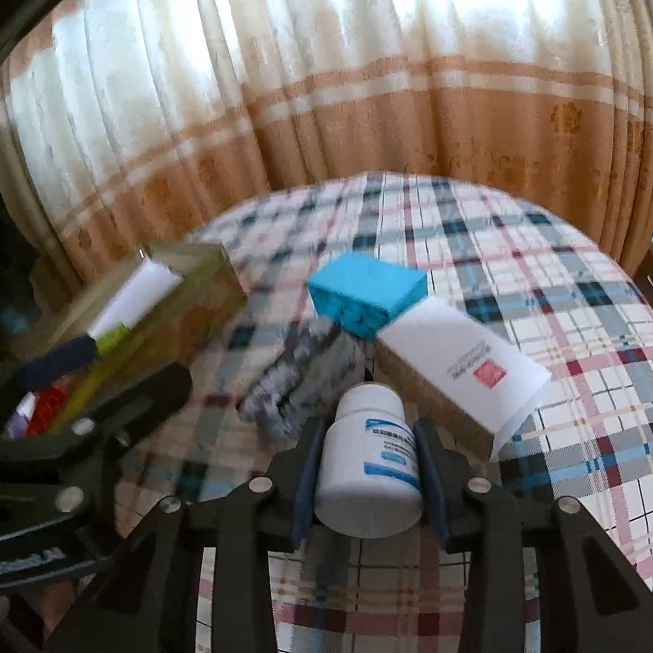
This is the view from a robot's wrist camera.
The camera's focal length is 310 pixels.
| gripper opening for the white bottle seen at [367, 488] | 3cm |
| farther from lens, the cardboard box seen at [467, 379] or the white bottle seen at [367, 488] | The cardboard box |
